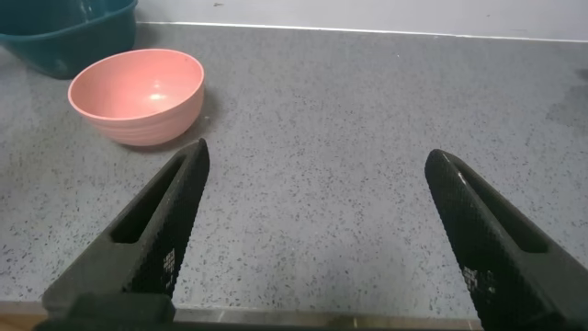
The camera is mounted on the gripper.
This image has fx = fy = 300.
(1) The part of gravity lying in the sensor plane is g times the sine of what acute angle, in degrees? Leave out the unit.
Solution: 45
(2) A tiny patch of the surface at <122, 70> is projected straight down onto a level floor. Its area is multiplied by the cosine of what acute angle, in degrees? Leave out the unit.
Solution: 71
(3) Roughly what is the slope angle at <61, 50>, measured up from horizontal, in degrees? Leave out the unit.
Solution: 70
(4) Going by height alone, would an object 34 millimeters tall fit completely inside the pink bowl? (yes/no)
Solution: Yes
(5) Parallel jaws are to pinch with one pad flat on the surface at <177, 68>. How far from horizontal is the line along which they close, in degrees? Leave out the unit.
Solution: 24
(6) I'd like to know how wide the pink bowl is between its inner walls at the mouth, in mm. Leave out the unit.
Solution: 149
